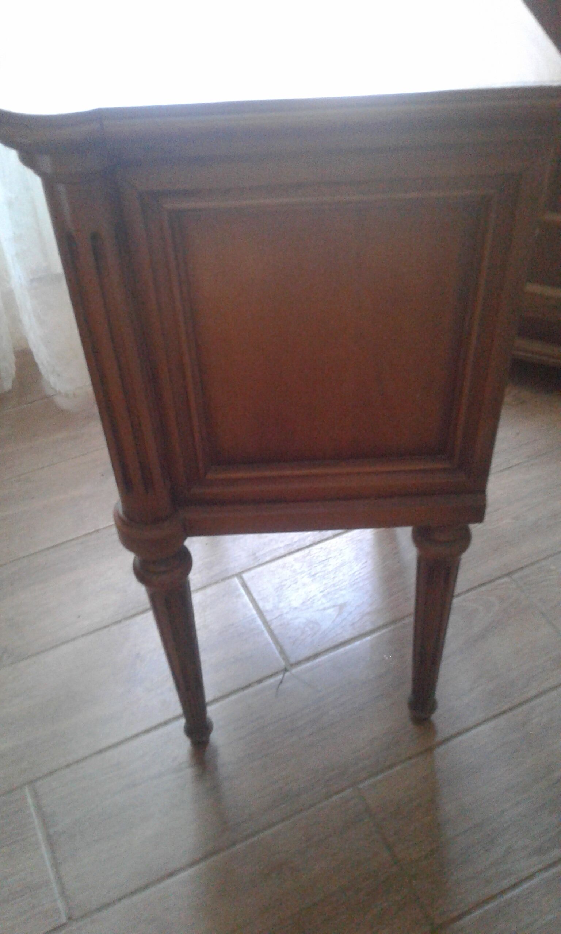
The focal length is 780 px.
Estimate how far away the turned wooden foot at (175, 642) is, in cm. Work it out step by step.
Edge pixels: (160, 558), (200, 745)
Physical size ≈ 17.7 cm
Size in the image = √((200 − 160)² + (745 − 558)²) = 191 px
Depth = focal length × physical size / size in the image = 780 × 17.7 / 191 = 72.3 cm
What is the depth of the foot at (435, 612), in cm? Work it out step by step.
Edge pixels: (429, 526), (425, 720)
Physical size ≈ 18.1 cm
Size in the image = √((429 − 425)² + (720 − 526)²) = 194 px
Depth = focal length × physical size / size in the image = 780 × 18.1 / 194 = 72.8 cm
